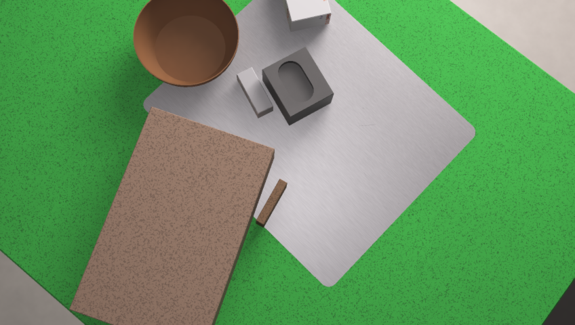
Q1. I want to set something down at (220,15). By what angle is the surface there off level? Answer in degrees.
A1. approximately 61 deg

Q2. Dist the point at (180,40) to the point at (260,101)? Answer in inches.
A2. approximately 5.1 in

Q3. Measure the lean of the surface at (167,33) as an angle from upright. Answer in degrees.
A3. approximately 90 deg

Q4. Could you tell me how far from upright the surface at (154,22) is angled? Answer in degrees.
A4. approximately 30 deg

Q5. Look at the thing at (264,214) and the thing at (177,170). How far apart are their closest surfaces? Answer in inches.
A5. approximately 0.2 in

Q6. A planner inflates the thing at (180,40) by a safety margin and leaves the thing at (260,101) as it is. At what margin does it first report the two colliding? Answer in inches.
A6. approximately 0.5 in

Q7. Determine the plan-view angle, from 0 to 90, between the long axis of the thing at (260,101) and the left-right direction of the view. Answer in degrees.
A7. approximately 62 deg

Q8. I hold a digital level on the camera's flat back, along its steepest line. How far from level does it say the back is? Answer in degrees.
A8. approximately 12 deg

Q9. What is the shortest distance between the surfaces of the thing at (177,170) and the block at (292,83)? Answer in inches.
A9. approximately 1.7 in

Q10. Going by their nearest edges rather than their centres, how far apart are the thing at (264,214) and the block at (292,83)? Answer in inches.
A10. approximately 2.8 in

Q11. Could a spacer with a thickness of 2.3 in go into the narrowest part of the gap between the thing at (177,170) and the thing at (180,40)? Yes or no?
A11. no

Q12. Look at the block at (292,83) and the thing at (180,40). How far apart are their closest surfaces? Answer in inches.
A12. approximately 1.4 in

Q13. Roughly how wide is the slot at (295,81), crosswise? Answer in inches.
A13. approximately 1.2 in

